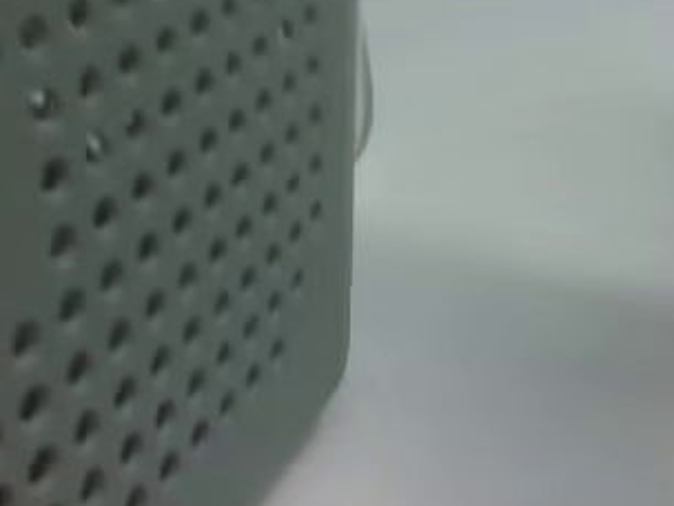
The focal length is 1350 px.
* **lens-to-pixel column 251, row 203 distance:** 24.2 cm
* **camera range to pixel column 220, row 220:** 23.3 cm
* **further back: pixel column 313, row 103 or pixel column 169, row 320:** pixel column 313, row 103
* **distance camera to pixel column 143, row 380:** 21.9 cm
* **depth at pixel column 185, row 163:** 21.9 cm
